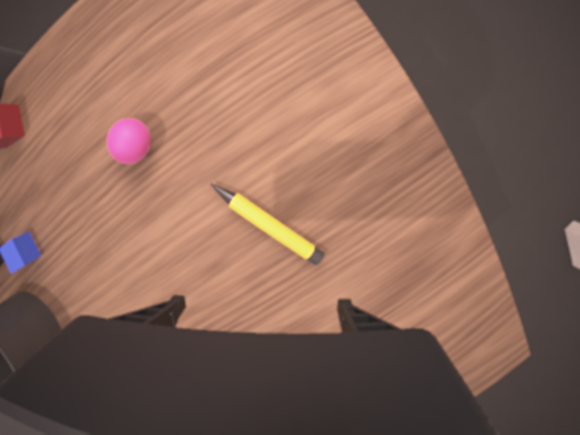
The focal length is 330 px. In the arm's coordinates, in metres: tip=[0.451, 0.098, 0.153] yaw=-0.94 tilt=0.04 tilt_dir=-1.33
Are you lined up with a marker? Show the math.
Marker: at (270, 226)
Spot straight below the gripper: (269, 238)
Offset right in the picture ≈ 0.001 m
Offset up in the picture ≈ 0.014 m
Picture right, in the arm's axes = (cos(yaw), sin(yaw)) = (cos(-0.94), sin(-0.94)) = (0.590, -0.808)
Picture up, in the arm's axes = (-sin(yaw), cos(yaw)) = (0.808, 0.590)
Move = offset right × picture right + offset up × picture up = 0.001 × (0.590, -0.808) + 0.014 × (0.808, 0.590) = (0.012, 0.007) m
New position = tip + move = (0.451, 0.098) + (0.012, 0.007) = (0.463, 0.105) m
Distance to move = √(0.012² + 0.007²) = 0.014 m
Lined up (within 0.02 m)? 0.014 < 0.02, so yes
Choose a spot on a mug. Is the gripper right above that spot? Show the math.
Mug: at (11, 334)
Spot straight below the gripper: (269, 238)
Offset right in the picture ≈ -0.257 m
Offset up in the picture ≈ -0.085 m
Picture right, in the arm's axes = (cos(yaw), sin(yaw)) = (cos(-0.94), sin(-0.94)) = (0.590, -0.808)
Picture up, in the arm's axes = (-sin(yaw), cos(yaw)) = (0.808, 0.590)
Move = offset right × picture right + offset up × picture up = -0.257 × (0.590, -0.808) + (-0.085) × (0.808, 0.590) = (-0.220, 0.158) m
New position = tip + move = (0.451, 0.098) + (-0.220, 0.158) = (0.231, 0.256) m
Distance to move = √((-0.220)² + 0.158²) = 0.271 m
Lined up (within 0.02 m)? 0.271 ≥ 0.02, so no
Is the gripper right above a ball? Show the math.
Ball: at (128, 141)
Spot straight below the gripper: (269, 238)
Offset right in the picture ≈ -0.102 m
Offset up in the picture ≈ 0.084 m
Picture right, in the arm's axes = (cos(yaw), sin(yaw)) = (cos(-0.94), sin(-0.94)) = (0.590, -0.808)
Picture up, in the arm's axes = (-sin(yaw), cos(yaw)) = (0.808, 0.590)
Move = offset right × picture right + offset up × picture up = -0.102 × (0.590, -0.808) + 0.084 × (0.808, 0.590) = (0.008, 0.132) m
New position = tip + move = (0.451, 0.098) + (0.008, 0.132) = (0.459, 0.230) m
Distance to move = √(0.008² + 0.132²) = 0.132 m
Lined up (within 0.02 m)? 0.132 ≥ 0.02, so no
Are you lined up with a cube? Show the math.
Cube: at (0, 125)
Spot straight below the gripper: (269, 238)
Offset right in the picture ≈ -0.250 m
Offset up in the picture ≈ 0.110 m
Picture right, in the arm's axes = (cos(yaw), sin(yaw)) = (cos(-0.94), sin(-0.94)) = (0.590, -0.808)
Picture up, in the arm's axes = (-sin(yaw), cos(yaw)) = (0.808, 0.590)
Move = offset right × picture right + offset up × picture up = -0.250 × (0.590, -0.808) + 0.110 × (0.808, 0.590) = (-0.059, 0.267) m
New position = tip + move = (0.451, 0.098) + (-0.059, 0.267) = (0.392, 0.365) m
Distance to move = √((-0.059)² + 0.267²) = 0.273 m
Lined up (within 0.02 m)? 0.273 ≥ 0.02, so no
